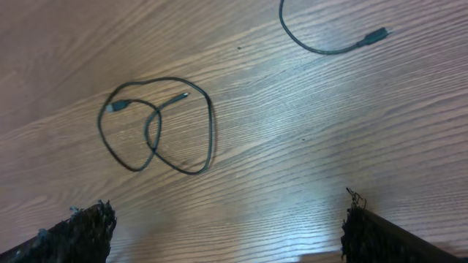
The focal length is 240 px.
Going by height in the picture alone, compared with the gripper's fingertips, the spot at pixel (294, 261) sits lower.
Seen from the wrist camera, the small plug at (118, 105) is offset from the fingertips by 0.207 m left.
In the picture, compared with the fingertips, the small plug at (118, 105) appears higher.
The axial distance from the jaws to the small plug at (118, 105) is 0.331 m.
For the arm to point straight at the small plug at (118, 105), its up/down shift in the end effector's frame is 0.064 m down.
